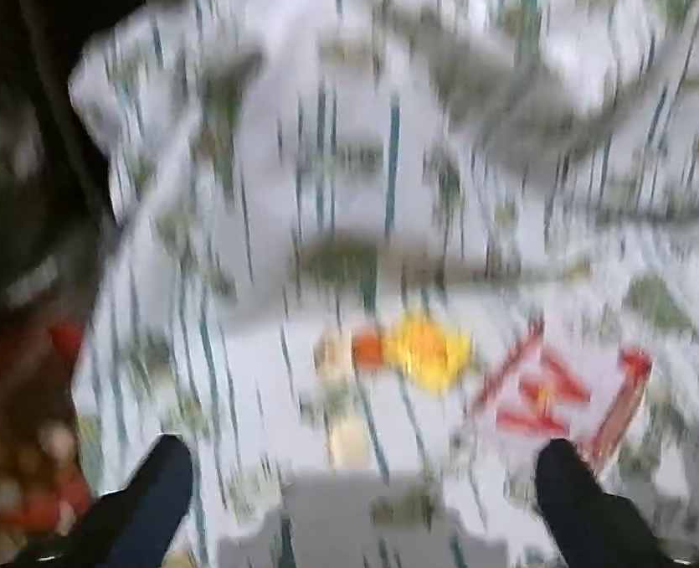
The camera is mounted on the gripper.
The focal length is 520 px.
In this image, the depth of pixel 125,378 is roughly 14.6 in.
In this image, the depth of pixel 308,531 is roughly 12.0 in.
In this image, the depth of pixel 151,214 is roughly 12.8 in.
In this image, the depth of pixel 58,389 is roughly 20.5 in.
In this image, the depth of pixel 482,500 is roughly 12.3 in.
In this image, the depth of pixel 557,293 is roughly 17.0 in.
